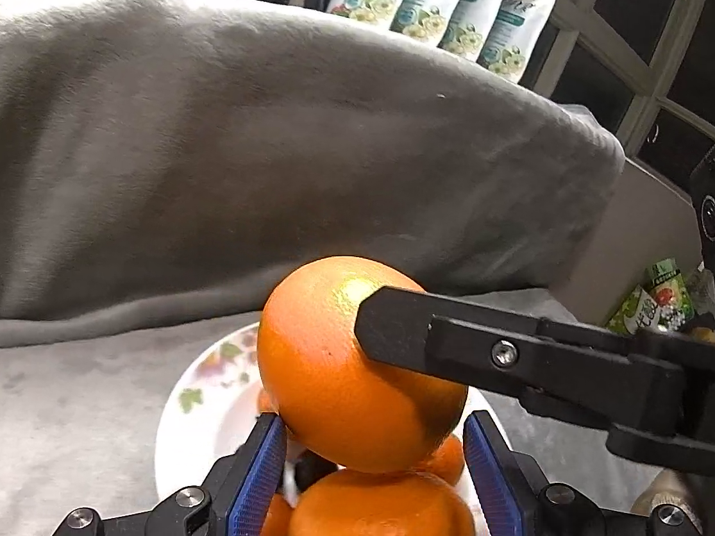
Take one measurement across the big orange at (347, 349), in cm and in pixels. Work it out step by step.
True size ≈ 6.9 cm
Edge pixels: (309, 263), (401, 469)
Apparent size = √((401 - 309)² + (469 - 263)²) = 226 px
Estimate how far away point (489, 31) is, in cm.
37.9
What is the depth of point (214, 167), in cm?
18.0
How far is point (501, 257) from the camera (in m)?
0.35
